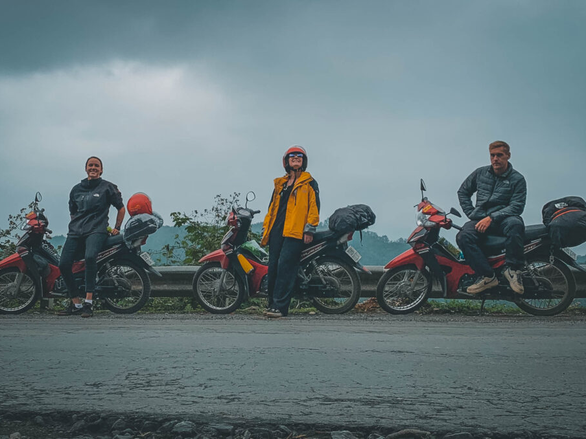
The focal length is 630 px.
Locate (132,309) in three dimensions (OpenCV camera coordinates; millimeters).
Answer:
(-2037, 1149, 8018)

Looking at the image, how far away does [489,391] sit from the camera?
10.7ft

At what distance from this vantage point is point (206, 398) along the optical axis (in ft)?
10.0

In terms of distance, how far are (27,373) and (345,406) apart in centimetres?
198

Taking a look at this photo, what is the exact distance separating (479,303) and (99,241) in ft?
16.6

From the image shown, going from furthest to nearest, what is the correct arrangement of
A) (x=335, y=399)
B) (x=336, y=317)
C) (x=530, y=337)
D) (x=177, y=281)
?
(x=177, y=281) > (x=336, y=317) > (x=530, y=337) > (x=335, y=399)

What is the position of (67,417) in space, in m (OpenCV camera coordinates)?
(-1.00, 0.88, 2.80)

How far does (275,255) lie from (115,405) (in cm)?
472

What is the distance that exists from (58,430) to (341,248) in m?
5.36

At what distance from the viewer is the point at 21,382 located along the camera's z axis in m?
3.47

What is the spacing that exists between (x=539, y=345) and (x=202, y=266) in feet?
14.5

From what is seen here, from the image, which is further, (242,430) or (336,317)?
(336,317)

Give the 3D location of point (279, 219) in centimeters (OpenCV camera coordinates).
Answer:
(-16, 0, 762)

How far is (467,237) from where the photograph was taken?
7.47 metres

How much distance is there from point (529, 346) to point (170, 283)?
5500 millimetres

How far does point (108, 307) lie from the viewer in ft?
26.6

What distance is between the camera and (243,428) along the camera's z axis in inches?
103

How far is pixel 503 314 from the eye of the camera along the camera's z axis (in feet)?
26.0

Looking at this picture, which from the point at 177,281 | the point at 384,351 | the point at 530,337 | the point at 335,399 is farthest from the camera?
the point at 177,281

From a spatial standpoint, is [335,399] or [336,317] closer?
[335,399]

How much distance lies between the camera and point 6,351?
14.8ft

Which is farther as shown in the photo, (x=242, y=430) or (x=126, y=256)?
(x=126, y=256)

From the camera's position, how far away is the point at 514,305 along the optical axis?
8080 millimetres
